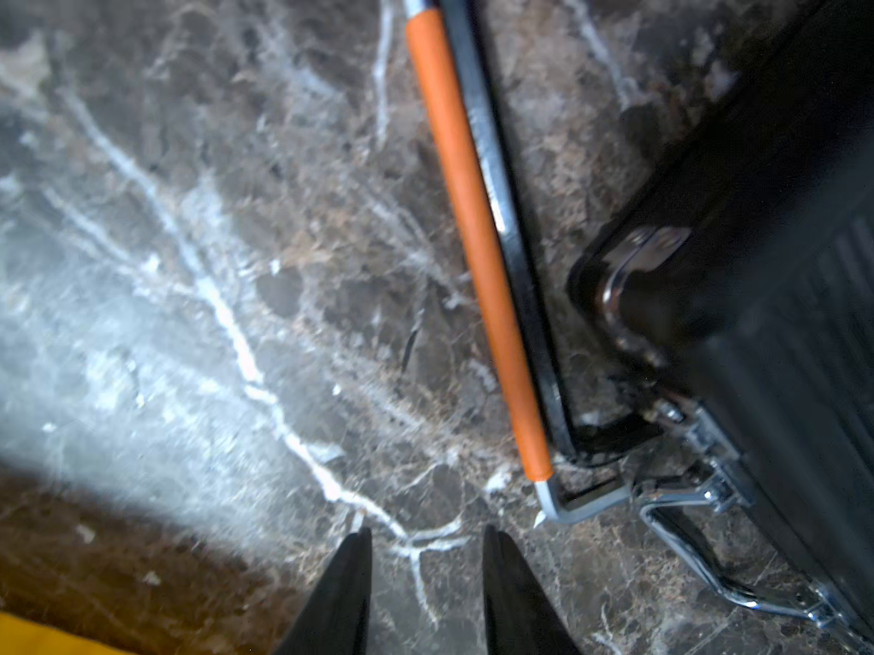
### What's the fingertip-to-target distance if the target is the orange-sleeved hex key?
0.134 m.

